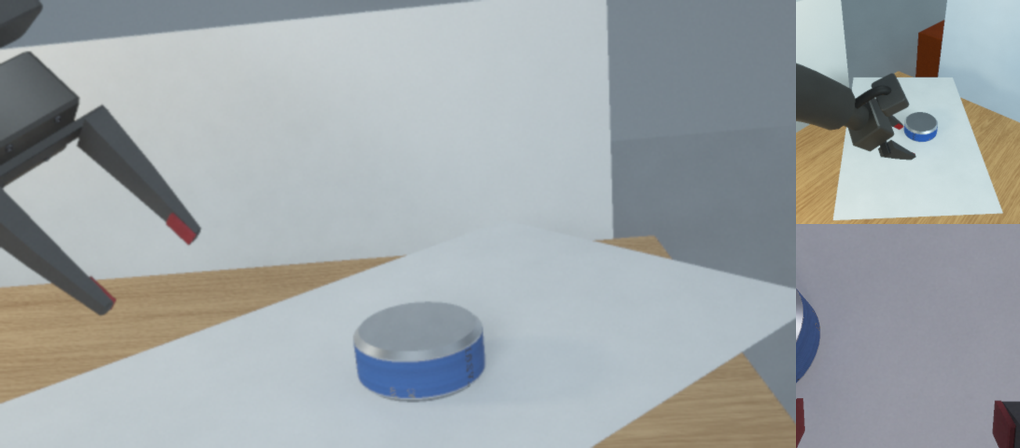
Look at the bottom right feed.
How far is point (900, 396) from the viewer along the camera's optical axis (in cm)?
26.2

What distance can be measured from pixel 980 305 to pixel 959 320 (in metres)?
0.02

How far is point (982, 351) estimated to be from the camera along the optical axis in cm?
26.3

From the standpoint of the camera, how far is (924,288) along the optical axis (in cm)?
29.4

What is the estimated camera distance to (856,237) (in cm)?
33.0

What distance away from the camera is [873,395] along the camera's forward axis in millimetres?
267

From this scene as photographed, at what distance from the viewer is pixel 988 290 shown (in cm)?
28.1

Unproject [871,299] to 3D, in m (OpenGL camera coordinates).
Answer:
(-0.025, 0.025, -0.301)

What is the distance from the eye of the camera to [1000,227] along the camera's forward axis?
30.1cm

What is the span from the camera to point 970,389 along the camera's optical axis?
254mm

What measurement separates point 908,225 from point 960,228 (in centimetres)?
3.9

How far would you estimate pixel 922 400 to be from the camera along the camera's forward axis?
25.8cm

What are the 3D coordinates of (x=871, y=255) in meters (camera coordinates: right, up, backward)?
(-0.027, 0.059, -0.319)

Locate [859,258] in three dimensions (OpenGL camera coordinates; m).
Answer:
(-0.036, 0.057, -0.320)
